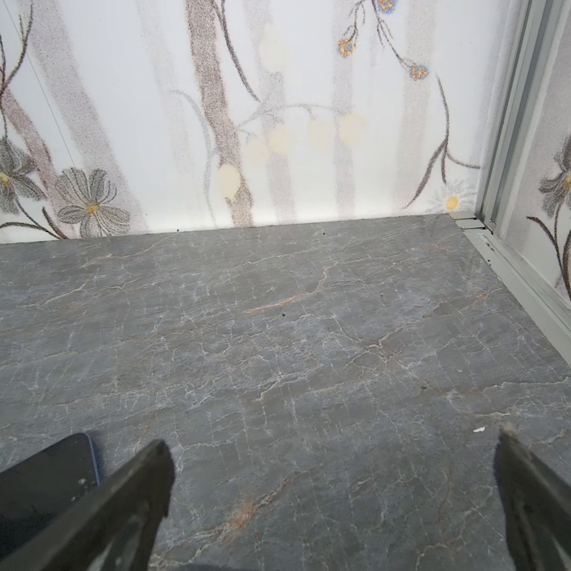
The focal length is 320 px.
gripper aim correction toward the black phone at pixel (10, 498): Left 19 centimetres, down 11 centimetres
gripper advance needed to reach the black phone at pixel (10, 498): 5 centimetres
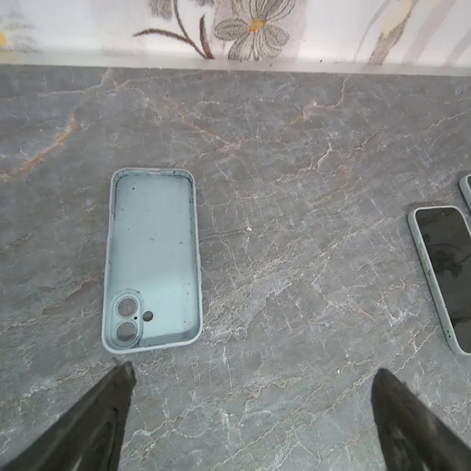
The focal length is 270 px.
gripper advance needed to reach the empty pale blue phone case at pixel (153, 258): 14 centimetres
